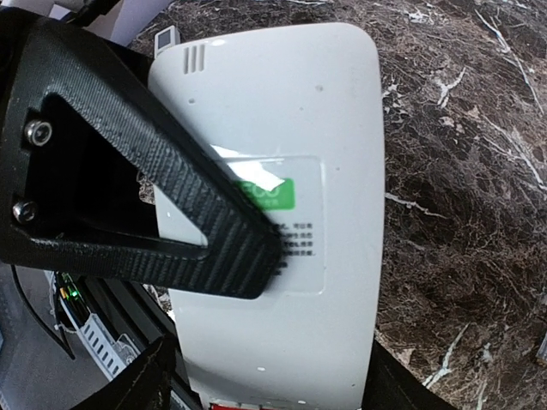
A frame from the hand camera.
Q: Relative to the camera, is the point at column 332, row 338 farther off than the point at column 400, row 45? (yes/no)
A: No
Q: Tell me: the point at column 151, row 364 or the point at column 460, row 81, which is nearer the camera?
A: point at column 151, row 364
Q: What's the as-the-crow-flies distance from the point at column 324, row 286 to the point at column 460, row 81 (cm)? No need to be exact. Leave out the unit.
A: 31
Q: Does the point at column 284, row 258 fall at a range of less than 10 cm from the camera? (yes/no)
A: Yes
